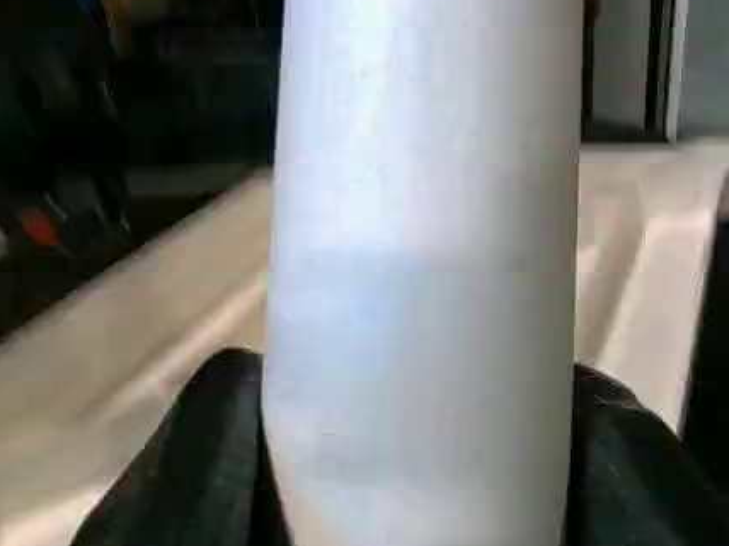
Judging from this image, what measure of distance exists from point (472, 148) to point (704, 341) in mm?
324

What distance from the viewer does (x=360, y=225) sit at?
77mm

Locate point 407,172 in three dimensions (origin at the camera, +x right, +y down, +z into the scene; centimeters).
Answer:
(0.5, -1.1, 7.6)

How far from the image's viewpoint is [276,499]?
7.8cm

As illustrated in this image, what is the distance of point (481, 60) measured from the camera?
7.8cm

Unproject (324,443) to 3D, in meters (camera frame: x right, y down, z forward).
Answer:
(-0.004, 0.019, 0.075)

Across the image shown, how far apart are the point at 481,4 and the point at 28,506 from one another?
29.7 cm

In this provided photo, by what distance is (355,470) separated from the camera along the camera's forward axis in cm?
7.3

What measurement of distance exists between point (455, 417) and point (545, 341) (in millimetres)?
15

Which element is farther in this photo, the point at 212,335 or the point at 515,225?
the point at 212,335

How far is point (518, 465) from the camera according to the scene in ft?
0.244

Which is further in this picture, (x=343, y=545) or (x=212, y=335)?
(x=212, y=335)

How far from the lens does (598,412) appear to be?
0.081 m

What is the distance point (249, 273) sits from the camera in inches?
18.64

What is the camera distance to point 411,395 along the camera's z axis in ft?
0.239

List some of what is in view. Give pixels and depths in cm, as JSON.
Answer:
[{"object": "tube", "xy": [416, 261], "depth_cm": 7.5}]

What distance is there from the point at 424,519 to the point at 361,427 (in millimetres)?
12
